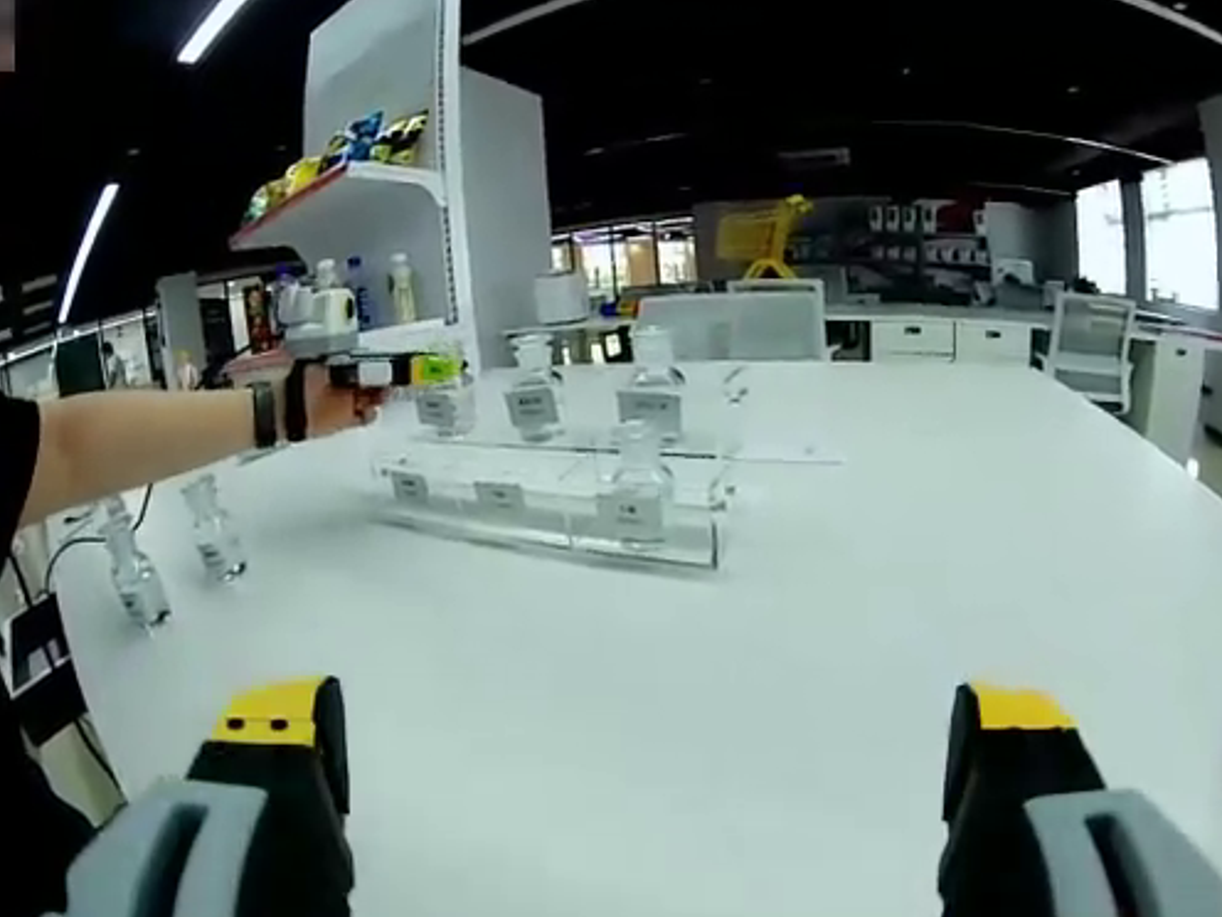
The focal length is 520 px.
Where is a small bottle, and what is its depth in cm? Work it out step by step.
Position in the image: (535, 390)
Opposite edges: (533, 334), (533, 442)
Size in the image = 442 - 334 = 108 px
Physical size ≈ 9.4 cm
Distance from the camera = focal length * physical size / size in the image = 520 * 9.4 / 108 = 45.3 cm
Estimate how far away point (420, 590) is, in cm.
34.6
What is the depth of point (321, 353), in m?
0.427
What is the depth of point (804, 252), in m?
4.914
